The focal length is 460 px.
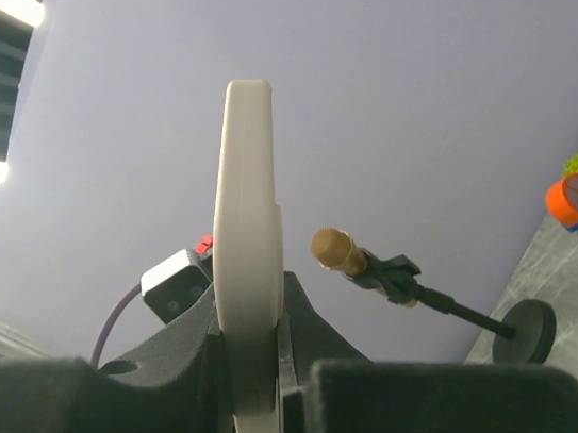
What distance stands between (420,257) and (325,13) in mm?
423

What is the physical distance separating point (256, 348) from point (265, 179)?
0.122ft

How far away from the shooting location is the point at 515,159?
733 mm

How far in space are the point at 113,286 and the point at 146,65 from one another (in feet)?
1.294

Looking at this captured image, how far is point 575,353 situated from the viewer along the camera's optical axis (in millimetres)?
506

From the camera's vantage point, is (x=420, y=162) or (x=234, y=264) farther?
(x=420, y=162)

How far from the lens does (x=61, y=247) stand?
0.830m

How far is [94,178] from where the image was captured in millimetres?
807

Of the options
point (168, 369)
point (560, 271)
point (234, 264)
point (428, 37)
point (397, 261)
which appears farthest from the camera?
point (428, 37)

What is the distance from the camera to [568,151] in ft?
2.371

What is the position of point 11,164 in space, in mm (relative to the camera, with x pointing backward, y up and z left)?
(-821, 95, 504)

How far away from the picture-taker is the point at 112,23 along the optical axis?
770mm

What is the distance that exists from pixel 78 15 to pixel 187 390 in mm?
870

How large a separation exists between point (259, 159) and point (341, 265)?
45.7 cm

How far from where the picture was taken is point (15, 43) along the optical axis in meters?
2.445

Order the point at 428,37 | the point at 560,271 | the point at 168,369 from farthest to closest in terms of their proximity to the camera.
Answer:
the point at 428,37 > the point at 560,271 > the point at 168,369

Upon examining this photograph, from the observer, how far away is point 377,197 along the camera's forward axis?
762mm

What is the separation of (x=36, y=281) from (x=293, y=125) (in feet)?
1.822

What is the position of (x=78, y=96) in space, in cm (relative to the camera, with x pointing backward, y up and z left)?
(-79.2, 20.9, 36.6)

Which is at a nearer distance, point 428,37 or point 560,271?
point 560,271

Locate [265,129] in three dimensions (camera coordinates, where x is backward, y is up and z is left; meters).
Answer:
(-0.112, 0.021, 0.006)

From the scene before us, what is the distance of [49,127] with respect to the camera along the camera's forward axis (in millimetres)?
805

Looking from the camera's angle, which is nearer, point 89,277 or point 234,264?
point 234,264
